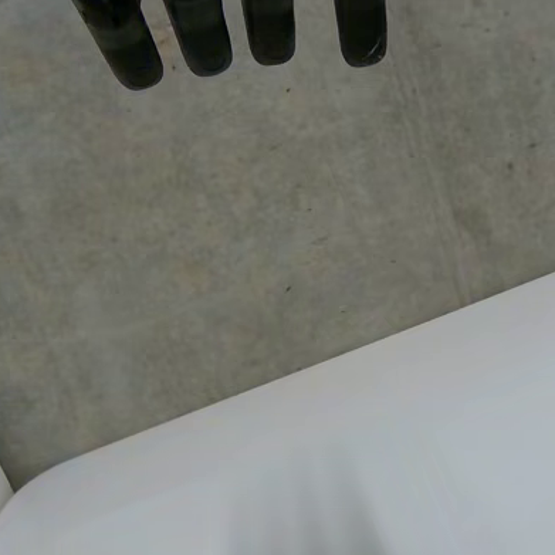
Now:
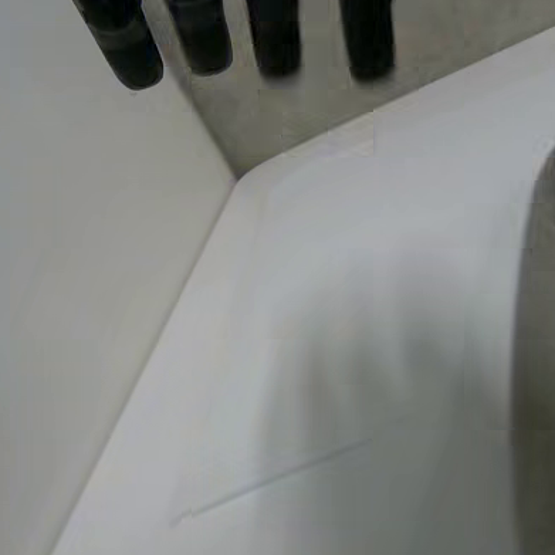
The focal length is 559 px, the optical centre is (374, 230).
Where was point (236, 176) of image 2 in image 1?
[12, 487]
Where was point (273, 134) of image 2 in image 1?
[70, 434]
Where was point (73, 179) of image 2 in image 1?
out of view
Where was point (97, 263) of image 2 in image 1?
out of view
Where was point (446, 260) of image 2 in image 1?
out of view
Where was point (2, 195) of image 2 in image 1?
out of view
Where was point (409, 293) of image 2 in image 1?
out of view
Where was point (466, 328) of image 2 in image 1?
out of view
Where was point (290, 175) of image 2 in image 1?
[66, 514]
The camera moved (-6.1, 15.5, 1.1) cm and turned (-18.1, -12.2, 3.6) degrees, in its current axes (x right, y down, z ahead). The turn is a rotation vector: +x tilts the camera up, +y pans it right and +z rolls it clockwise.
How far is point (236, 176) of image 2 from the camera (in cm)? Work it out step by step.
Match in image 1: (12, 487)
Lens distortion: small
Without the rotation = (12, 487) rotated by (18.1, 12.2, -3.6) degrees = (193, 295)
Parallax in y = 295 − 176 = 119 px
Pixels from centre = 295 − 230 = 65 px
Depth = (focal length × move down − pixels from centre × move ahead) ÷ parallax = (559 × 15.5 − 65 × 1.1) ÷ 119 = (8664.5 − 71.5) ÷ 119 = 8593 ÷ 119 = 72.2 cm
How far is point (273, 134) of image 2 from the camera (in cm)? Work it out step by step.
Match in image 1: (70, 434)
Lens distortion: small
Without the rotation = (70, 434) rotated by (18.1, 12.2, -3.6) degrees = (230, 253)
Parallax in y = 253 − 134 = 119 px
Pixels from centre = 253 − 230 = 23 px
Depth = (focal length × move down − pixels from centre × move ahead) ÷ parallax = (559 × 15.5 − 23 × 1.1) ÷ 119 = (8664.5 − 25.3) ÷ 119 = 8639.2 ÷ 119 = 72.6 cm
